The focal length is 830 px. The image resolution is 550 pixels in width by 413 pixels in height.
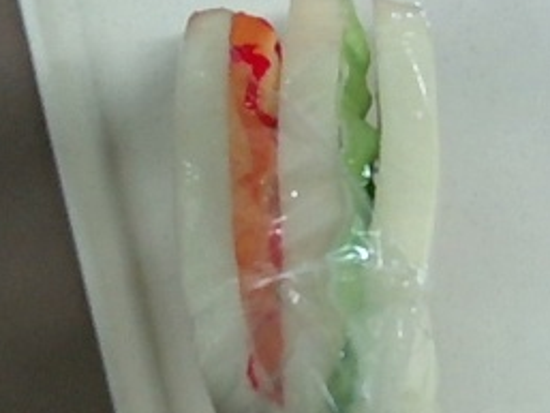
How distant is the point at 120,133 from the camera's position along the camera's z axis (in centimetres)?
23.7

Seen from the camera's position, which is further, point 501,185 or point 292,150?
point 501,185

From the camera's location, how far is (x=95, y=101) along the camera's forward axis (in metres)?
0.23

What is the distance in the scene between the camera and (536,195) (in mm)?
237

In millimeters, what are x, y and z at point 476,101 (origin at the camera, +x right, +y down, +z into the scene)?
(57, -30, 230)

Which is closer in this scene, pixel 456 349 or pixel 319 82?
pixel 319 82

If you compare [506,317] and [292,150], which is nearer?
[292,150]

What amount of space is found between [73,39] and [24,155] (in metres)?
0.04

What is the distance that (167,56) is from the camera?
9.10 inches

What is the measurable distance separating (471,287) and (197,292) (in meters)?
0.13

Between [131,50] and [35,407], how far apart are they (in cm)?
10.6

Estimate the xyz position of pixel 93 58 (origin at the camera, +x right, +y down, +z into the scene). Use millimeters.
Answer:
(-48, -40, 232)

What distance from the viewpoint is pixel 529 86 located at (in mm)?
230

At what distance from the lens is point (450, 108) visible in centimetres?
23.0

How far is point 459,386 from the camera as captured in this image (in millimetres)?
250

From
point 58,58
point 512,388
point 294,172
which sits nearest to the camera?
point 294,172

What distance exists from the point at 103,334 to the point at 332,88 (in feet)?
0.43

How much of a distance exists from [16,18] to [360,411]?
0.518ft

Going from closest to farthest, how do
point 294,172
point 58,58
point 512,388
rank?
point 294,172 < point 58,58 < point 512,388

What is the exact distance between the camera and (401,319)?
0.13 metres

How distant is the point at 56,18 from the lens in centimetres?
22.9

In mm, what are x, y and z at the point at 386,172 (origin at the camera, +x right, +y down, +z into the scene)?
(19, -6, 140)

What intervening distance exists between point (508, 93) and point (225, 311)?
5.21 inches
